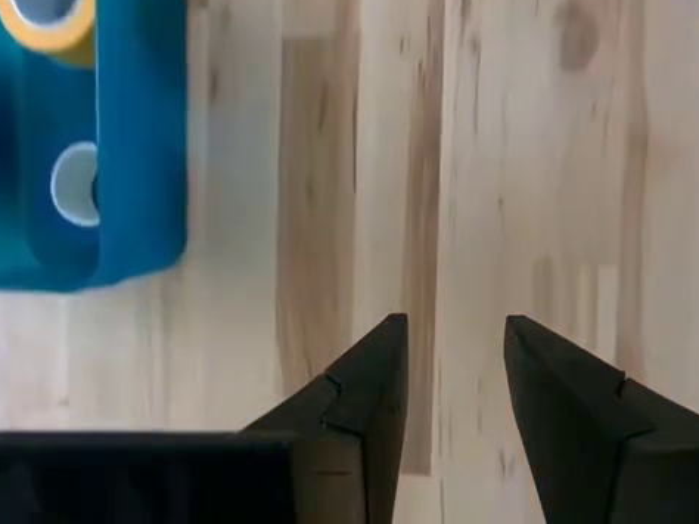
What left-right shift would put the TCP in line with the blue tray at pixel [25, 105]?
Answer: left 24.5 cm
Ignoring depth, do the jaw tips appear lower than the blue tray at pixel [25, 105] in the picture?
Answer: yes
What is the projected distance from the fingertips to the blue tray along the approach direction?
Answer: 20.1 cm
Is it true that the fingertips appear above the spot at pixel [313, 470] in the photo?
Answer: yes
